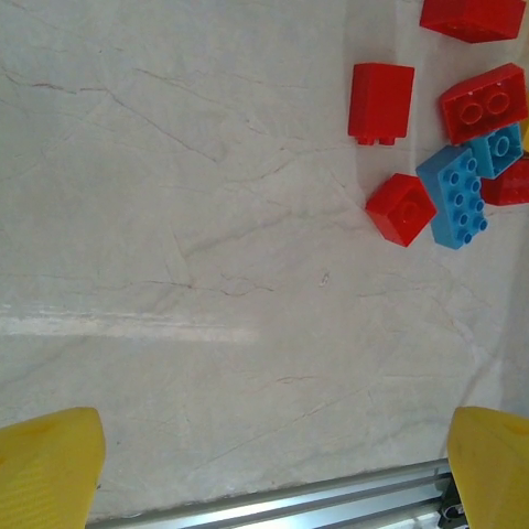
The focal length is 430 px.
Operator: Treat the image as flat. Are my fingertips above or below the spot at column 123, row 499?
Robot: Above
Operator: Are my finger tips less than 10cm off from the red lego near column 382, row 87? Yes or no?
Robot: No
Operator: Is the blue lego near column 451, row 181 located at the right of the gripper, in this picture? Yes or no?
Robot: Yes
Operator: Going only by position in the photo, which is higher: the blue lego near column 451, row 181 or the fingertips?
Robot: The blue lego near column 451, row 181
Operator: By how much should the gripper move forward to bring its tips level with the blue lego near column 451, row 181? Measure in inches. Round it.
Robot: 8in
